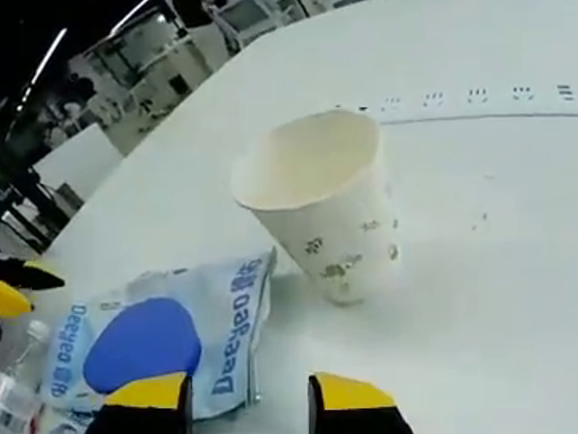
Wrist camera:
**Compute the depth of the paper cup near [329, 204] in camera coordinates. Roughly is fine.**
Approximately 5 in.

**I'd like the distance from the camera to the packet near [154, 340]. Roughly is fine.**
Approximately 8 in.

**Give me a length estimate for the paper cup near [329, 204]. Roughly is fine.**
Approximately 3 in.

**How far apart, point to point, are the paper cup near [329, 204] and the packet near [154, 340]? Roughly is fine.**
Approximately 6 in.

